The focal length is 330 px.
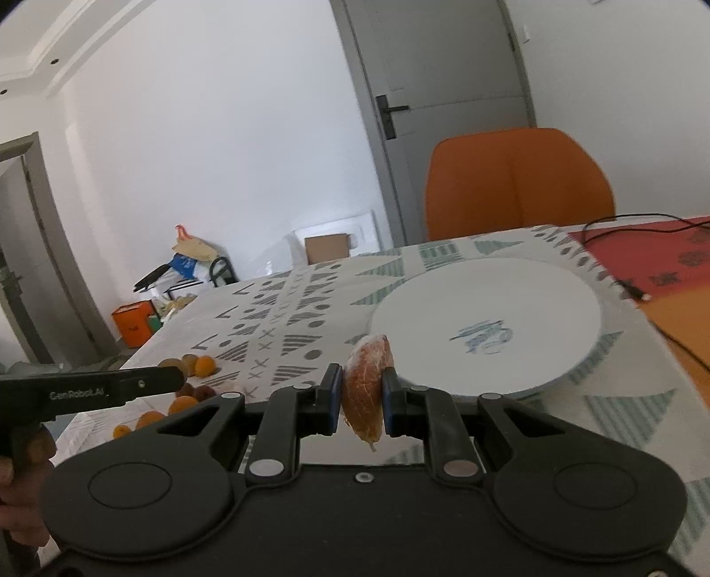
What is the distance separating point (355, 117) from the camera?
1.525 m

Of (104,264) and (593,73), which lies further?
(104,264)

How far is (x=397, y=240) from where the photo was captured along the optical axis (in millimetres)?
1792

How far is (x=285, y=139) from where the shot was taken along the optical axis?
1612 mm

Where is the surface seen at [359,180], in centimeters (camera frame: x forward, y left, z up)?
(168.2, 3.0, 59.8)

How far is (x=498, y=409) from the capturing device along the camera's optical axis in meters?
0.079

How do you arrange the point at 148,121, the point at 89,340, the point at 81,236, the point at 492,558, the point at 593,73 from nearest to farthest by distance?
the point at 492,558 → the point at 593,73 → the point at 148,121 → the point at 81,236 → the point at 89,340

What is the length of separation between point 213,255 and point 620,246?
193.6 cm

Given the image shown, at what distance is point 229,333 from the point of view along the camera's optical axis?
1.406 feet

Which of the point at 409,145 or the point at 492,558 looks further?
the point at 409,145

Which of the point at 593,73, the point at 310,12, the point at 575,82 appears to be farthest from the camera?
the point at 310,12

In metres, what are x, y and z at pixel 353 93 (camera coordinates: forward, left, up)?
(1.466, 0.056, 1.020)

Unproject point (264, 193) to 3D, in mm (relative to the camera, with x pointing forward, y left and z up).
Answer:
(1763, 566, 573)

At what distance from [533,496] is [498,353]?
23.9 centimetres

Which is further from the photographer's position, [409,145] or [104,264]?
[104,264]

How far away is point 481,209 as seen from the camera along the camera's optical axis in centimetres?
71.5

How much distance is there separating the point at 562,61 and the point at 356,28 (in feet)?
3.302

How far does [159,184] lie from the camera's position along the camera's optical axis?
1.790 metres

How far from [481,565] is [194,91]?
2.178 metres

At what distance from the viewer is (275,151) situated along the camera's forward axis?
1.650 meters

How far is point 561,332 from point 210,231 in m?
2.052

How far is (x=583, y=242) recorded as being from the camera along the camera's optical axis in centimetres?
42.6

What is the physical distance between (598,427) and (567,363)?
0.053 metres
